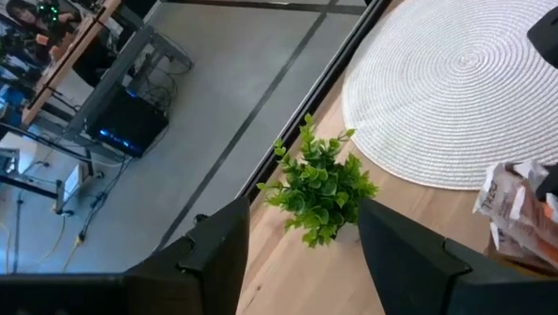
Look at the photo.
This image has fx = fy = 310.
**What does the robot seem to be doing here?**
It seems to be reaching to grasp a small green plant on the table.

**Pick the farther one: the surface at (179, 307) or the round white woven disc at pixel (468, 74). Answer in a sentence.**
In this photo, of the surface at (179, 307) and the round white woven disc at pixel (468, 74), the more distant one is the round white woven disc at pixel (468, 74).

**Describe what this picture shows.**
Two dark gripper fingers are on either side of a small green plant on a wooden table, with a round white woven mat and a crinkled package nearby, and a grey floor with a desk and equipment in the background.

